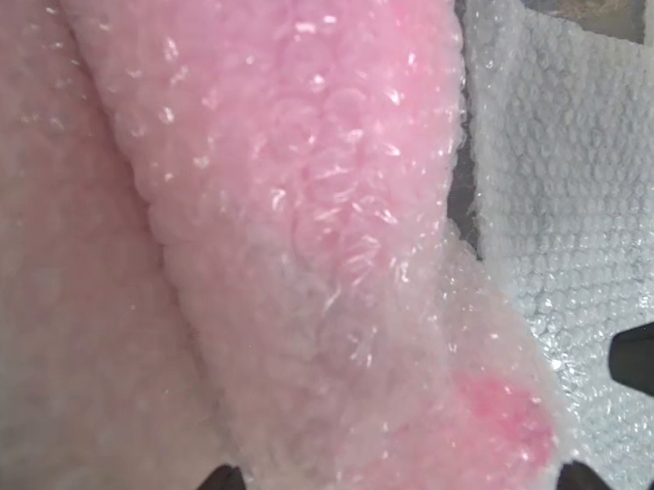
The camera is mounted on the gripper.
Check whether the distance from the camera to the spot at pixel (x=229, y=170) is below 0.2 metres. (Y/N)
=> Y
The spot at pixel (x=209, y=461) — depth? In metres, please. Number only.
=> 0.148
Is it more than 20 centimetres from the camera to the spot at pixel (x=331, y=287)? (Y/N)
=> N
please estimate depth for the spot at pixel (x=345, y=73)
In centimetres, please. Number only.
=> 9.7
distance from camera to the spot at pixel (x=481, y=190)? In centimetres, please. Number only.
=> 20.0
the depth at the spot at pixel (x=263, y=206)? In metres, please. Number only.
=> 0.103
